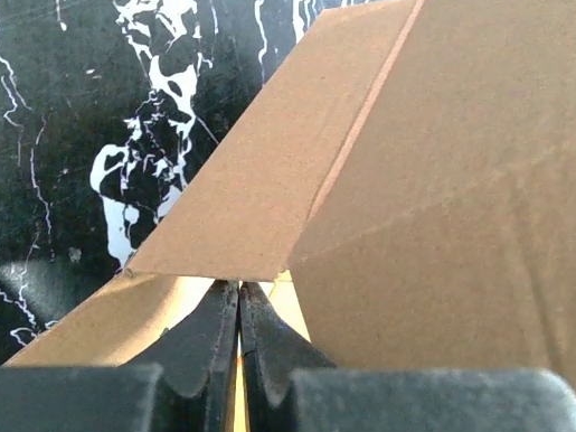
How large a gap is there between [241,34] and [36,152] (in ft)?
0.408

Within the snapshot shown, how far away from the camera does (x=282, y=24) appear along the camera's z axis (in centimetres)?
27.1

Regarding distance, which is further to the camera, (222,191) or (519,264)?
(222,191)

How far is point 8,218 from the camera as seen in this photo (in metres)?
0.158

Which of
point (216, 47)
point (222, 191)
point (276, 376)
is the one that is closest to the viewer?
point (276, 376)

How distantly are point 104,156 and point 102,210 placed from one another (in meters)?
0.022

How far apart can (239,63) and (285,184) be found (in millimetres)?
131

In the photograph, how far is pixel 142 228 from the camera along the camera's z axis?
0.207 metres

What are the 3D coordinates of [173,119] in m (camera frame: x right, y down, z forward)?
(-0.051, -0.043, 0.215)

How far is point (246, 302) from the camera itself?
0.121 m

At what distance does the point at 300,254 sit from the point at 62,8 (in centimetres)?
12.9

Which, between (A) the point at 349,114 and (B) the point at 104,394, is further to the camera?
(A) the point at 349,114

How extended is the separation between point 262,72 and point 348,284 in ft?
0.622

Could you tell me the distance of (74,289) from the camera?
0.600 feet

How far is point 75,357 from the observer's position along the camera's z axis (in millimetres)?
124

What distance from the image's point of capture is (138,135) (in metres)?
0.199

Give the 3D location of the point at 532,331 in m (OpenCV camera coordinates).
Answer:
(0.038, 0.018, 0.078)

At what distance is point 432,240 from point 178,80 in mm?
159

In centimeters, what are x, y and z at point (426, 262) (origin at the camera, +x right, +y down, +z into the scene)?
(2.5, 0.8, 8.9)

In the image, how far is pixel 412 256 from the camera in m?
0.091

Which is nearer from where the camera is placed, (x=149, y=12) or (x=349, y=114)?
(x=349, y=114)

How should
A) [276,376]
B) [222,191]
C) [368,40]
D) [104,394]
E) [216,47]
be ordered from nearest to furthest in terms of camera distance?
[104,394]
[276,376]
[222,191]
[368,40]
[216,47]

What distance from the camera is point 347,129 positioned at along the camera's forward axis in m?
0.143
